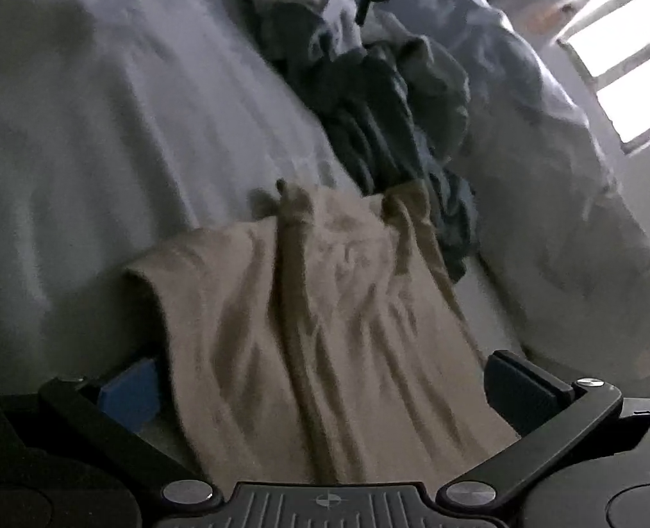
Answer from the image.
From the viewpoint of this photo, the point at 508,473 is 6.2 centimetres away.
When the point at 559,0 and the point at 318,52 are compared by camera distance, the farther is the point at 559,0.
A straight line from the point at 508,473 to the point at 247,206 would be 17.6 centimetres long.
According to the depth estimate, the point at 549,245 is 72.3 centimetres from the camera.
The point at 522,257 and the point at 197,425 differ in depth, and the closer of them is the point at 197,425.
